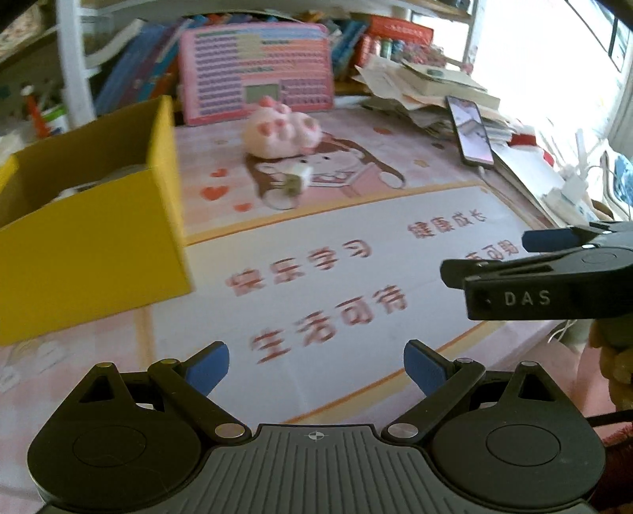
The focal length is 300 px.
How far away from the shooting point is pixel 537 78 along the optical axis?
38.70 inches

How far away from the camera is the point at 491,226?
0.345 m

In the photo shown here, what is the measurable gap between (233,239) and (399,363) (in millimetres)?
191

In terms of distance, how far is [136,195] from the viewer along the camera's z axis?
0.501 feet

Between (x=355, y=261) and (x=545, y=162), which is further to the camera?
(x=545, y=162)

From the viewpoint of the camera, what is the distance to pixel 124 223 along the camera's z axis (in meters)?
0.161

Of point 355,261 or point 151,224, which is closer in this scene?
point 151,224

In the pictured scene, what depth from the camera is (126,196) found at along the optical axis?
149 mm

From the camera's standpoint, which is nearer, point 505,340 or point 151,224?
point 151,224

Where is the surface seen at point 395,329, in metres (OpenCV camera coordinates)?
(0.062, 0.045, 0.231)

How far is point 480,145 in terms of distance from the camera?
449mm

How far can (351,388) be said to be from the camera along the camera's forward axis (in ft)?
0.640

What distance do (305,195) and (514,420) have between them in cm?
32.2

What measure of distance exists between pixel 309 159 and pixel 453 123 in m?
0.288

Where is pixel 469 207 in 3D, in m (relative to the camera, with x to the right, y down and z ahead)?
(0.212, -0.092, 0.369)

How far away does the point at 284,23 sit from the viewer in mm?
457

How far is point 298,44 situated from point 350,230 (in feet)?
1.577
